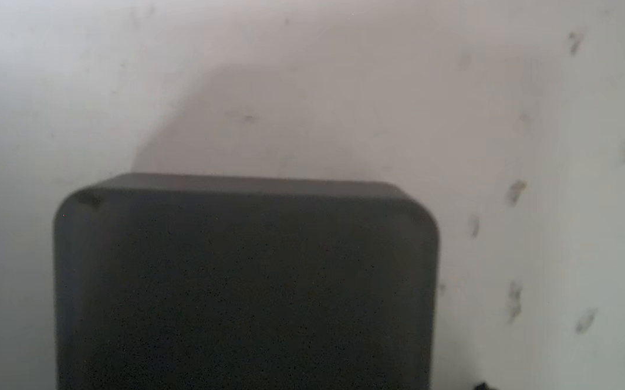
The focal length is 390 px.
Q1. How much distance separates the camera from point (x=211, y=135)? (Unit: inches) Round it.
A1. 3 in.

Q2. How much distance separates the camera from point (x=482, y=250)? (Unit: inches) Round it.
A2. 4 in.

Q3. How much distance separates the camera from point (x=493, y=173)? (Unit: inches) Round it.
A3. 4 in.

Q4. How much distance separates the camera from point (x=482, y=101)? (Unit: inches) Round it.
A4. 4 in.

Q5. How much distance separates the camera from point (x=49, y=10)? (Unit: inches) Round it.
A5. 3 in.

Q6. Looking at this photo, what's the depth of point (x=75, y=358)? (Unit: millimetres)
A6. About 65 mm.

